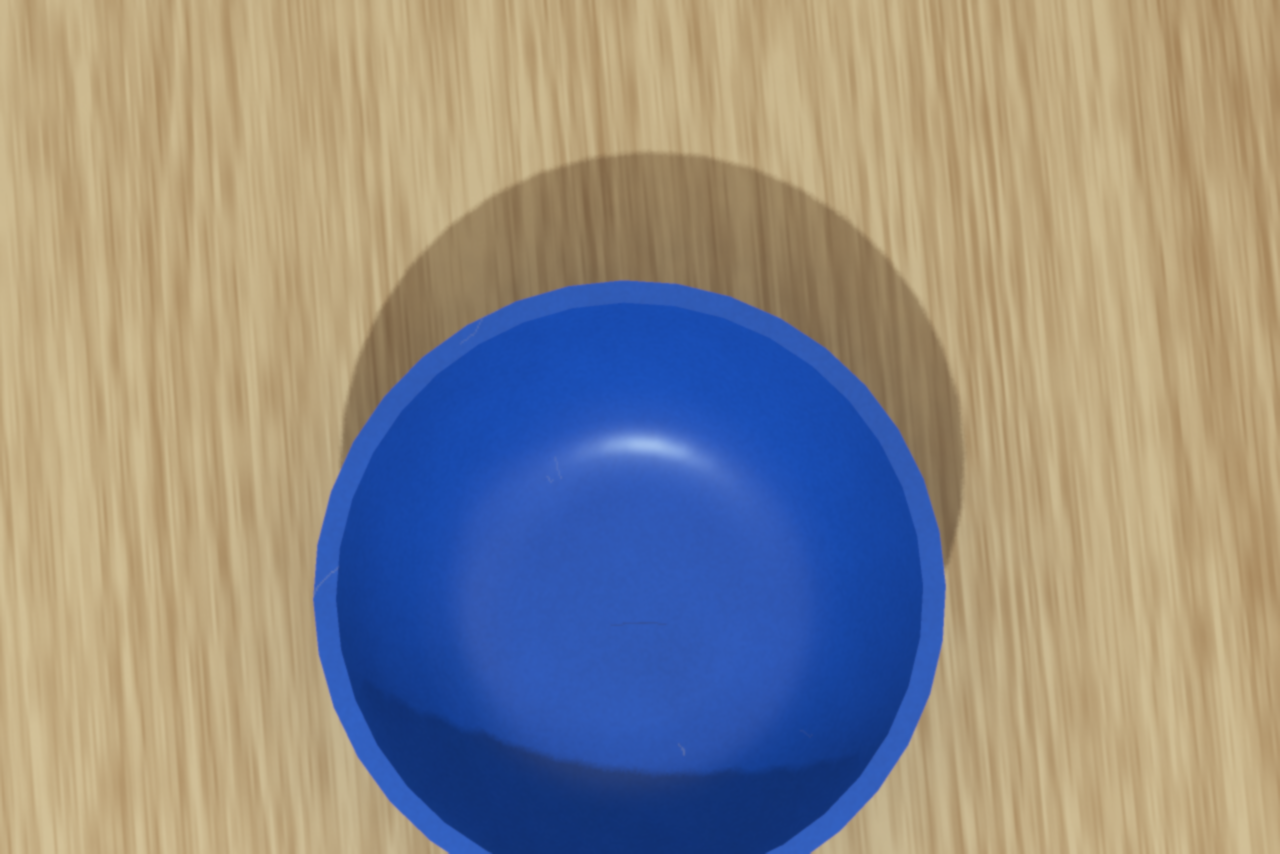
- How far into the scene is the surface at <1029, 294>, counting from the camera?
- 58.9 cm.
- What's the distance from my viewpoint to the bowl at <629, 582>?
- 58.0 cm.
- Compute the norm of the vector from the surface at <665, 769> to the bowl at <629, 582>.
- 2.6 cm.
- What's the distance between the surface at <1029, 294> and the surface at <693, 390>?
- 5.1 cm.
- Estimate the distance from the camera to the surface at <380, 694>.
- 56.2 cm.
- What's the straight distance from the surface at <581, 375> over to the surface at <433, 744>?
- 5.4 cm.
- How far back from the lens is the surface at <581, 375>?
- 57.4 cm.
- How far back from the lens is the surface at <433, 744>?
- 56.6 cm.
